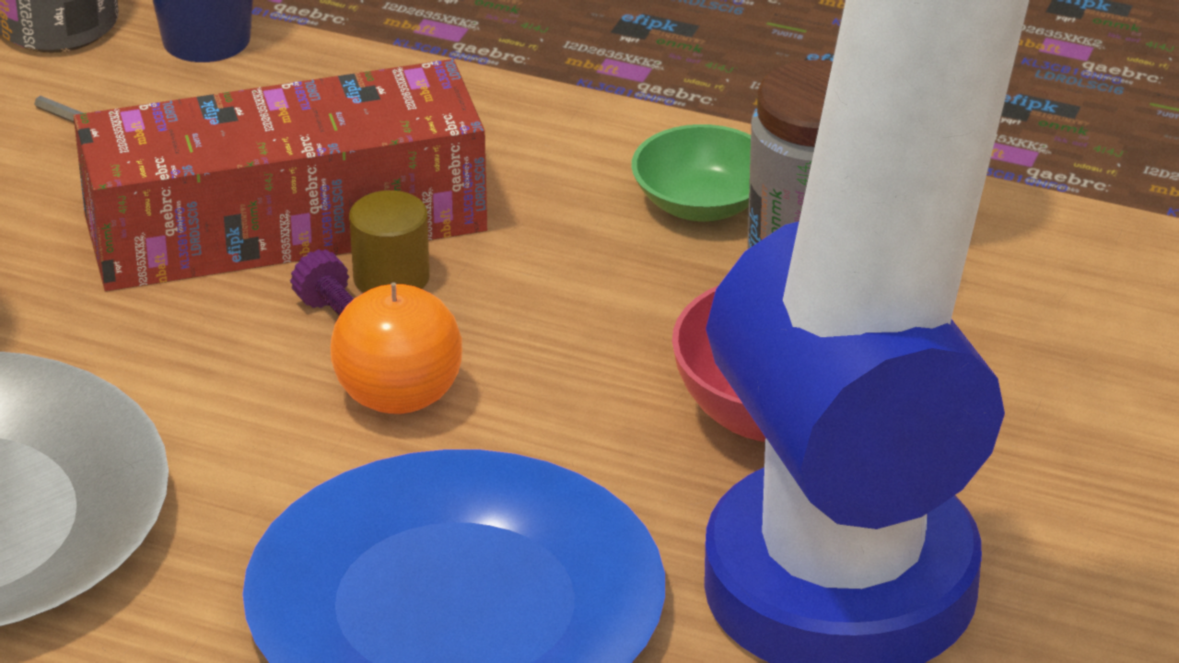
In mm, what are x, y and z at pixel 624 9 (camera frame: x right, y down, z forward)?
(39, -352, 3783)

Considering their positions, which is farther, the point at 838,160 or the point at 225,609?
the point at 225,609

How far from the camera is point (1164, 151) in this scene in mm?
3565

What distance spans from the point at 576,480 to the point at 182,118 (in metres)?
0.32

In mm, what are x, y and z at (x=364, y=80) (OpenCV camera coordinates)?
(-121, -134, 1854)

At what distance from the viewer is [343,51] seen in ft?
6.56

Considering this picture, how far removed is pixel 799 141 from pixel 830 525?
0.25m

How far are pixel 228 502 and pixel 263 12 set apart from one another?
84.67 inches

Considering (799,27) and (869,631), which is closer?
(869,631)

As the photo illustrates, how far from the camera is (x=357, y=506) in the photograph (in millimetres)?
1661

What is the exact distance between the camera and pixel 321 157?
1.80 meters

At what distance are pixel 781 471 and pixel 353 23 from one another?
7.431ft

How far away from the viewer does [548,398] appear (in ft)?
5.72

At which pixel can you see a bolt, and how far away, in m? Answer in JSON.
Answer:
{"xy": [321, 281], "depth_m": 1.792}

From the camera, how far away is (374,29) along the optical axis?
375.2 cm

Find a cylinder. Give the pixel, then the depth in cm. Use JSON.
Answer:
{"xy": [390, 240], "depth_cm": 178.6}

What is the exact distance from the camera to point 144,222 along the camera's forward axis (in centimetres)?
179.6

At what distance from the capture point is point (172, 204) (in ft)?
5.88
